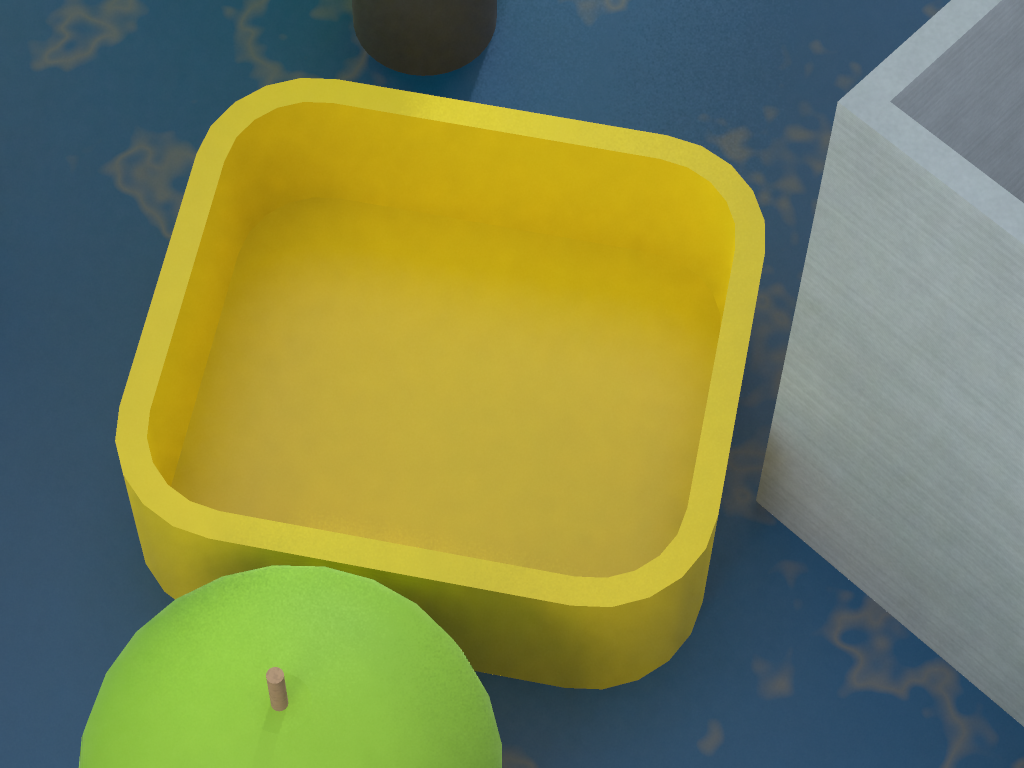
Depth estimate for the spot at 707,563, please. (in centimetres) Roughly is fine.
About 44 centimetres.
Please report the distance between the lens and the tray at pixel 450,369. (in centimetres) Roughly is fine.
About 47 centimetres.
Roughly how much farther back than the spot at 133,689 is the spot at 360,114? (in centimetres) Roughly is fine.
About 7 centimetres.
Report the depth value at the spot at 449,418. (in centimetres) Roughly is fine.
About 47 centimetres.
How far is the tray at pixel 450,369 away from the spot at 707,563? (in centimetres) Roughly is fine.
About 6 centimetres.
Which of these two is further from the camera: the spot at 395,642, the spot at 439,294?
The spot at 439,294.
